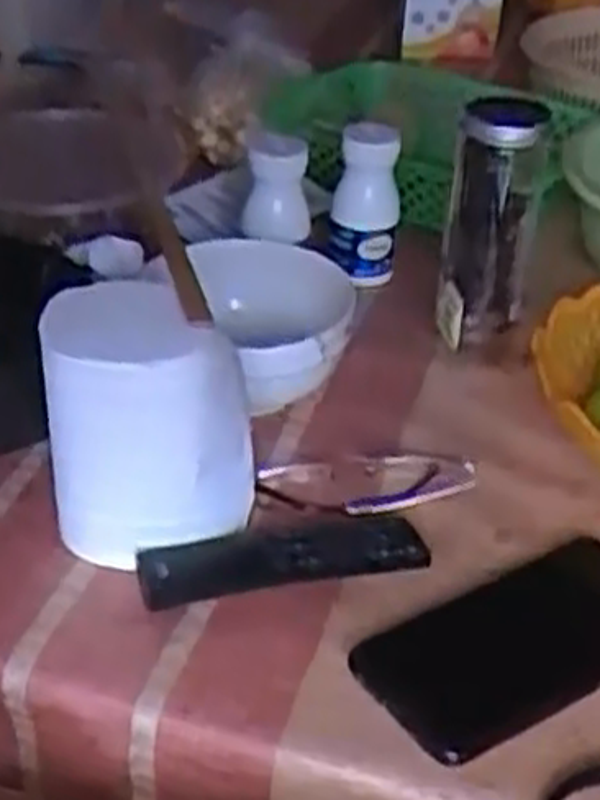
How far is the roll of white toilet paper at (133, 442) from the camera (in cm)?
62.5
